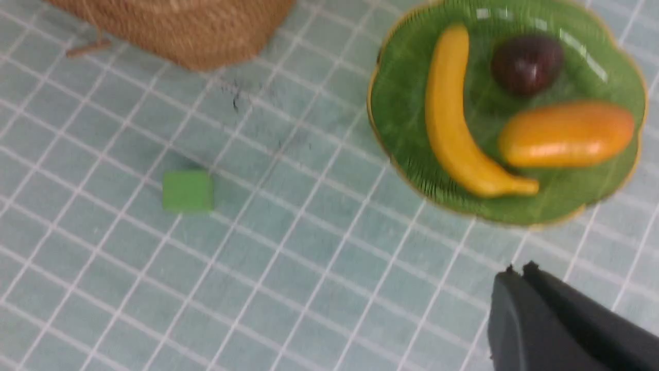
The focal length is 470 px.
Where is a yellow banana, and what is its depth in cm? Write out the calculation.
Pixel: (474, 170)
Opposite edges: (433, 55), (499, 195)
Apparent size = √((499 - 433)² + (195 - 55)²) = 155 px
Actual size ≈ 14.5 cm
Depth = focal length · actual size / apparent size = 470 · 14.5 / 155 = 44.0 cm
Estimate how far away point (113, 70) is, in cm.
47.2
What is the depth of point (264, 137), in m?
0.458
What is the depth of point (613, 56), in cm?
43.9
